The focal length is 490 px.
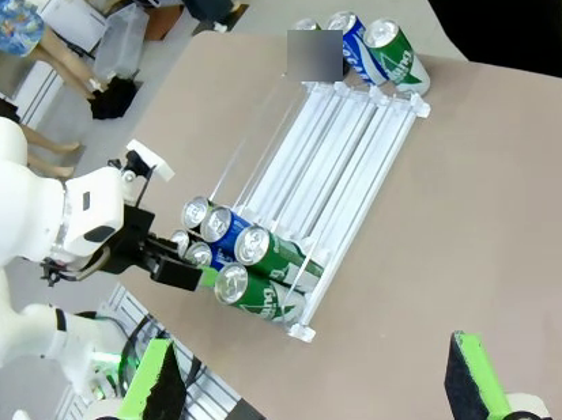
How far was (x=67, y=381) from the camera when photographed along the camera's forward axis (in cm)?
239.6

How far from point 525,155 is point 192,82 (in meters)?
0.77

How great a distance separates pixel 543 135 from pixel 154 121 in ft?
2.81

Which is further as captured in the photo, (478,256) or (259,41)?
(259,41)

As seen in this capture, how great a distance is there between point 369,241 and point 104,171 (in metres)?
0.36

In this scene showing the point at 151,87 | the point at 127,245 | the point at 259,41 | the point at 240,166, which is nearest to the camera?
the point at 127,245

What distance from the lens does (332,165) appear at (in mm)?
749

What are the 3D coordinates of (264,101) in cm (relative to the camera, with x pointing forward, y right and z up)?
(91.2, -3.2, 20.3)

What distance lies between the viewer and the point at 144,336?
106.3cm

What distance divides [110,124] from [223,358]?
8.549ft

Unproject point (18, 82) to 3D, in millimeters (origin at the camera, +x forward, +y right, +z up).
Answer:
(3530, -2139, 1000)

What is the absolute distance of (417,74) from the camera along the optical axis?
66.5 cm

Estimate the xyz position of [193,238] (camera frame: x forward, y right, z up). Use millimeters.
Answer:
(710, -126, -42)

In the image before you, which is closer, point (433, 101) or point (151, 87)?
point (433, 101)

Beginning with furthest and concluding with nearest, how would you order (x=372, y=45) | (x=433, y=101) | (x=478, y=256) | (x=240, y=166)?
(x=240, y=166) > (x=433, y=101) > (x=372, y=45) > (x=478, y=256)

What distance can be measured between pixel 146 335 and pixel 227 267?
0.56 meters

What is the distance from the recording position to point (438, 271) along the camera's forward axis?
0.59 meters

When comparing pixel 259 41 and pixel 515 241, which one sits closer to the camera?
pixel 515 241

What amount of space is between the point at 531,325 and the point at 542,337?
0.064ft

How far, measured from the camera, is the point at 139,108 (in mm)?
2870

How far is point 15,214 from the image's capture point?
16.78 inches

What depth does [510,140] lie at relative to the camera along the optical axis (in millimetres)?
595

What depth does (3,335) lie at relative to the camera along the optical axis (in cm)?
82.4
